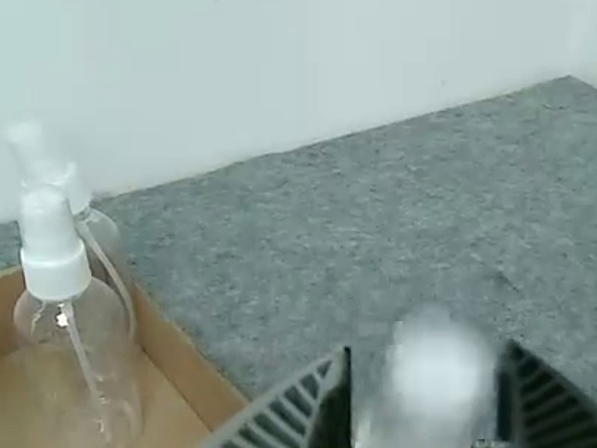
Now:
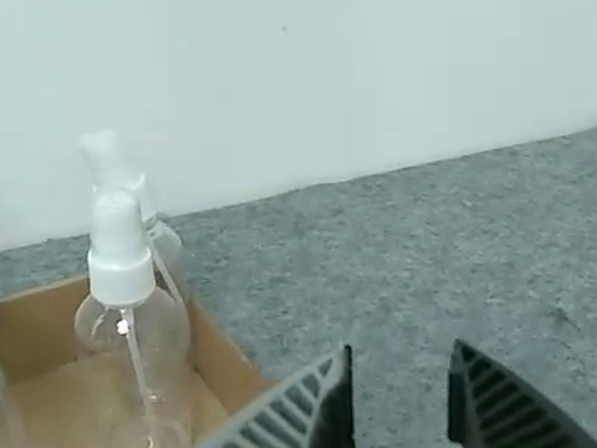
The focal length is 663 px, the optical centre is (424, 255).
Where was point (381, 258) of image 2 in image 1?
[326, 228]
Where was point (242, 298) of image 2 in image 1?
[188, 276]
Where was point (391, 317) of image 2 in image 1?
[337, 287]
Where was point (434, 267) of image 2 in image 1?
[379, 235]
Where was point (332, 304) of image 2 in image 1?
[279, 277]
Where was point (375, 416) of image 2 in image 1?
hidden
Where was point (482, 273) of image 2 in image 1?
[426, 239]
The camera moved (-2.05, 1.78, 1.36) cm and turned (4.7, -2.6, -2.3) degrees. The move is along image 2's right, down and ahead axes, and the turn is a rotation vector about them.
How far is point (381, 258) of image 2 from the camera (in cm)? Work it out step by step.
Same point in image 1: (326, 228)
Lens distortion: small
With the camera's turn undone = (326, 228) rotated by (-4.7, 2.6, 2.3) degrees = (357, 279)
Parallax in x = 357 - 381 = -24 px
Pixels from centre = 357 - 424 = -67 px
Depth = (focal length * move right - pixels from centre * move ahead) / parallax = (663 * (-2.05) - (-67) * 1.36) / (-24) = (-1359.15 - (-91.12)) / (-24) = -1268.03 / (-24) = 52.8 cm
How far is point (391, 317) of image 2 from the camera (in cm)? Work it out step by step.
Same point in image 1: (337, 287)
Lens distortion: small
With the camera's turn undone = (337, 287) rotated by (-4.7, 2.6, 2.3) degrees = (365, 339)
Parallax in x = 365 - 391 = -26 px
Pixels from centre = 365 - 424 = -59 px
Depth = (focal length * move right - pixels from centre * move ahead) / parallax = (663 * (-2.05) - (-59) * 1.36) / (-26) = (-1359.15 - (-80.24)) / (-26) = -1278.91 / (-26) = 49.2 cm
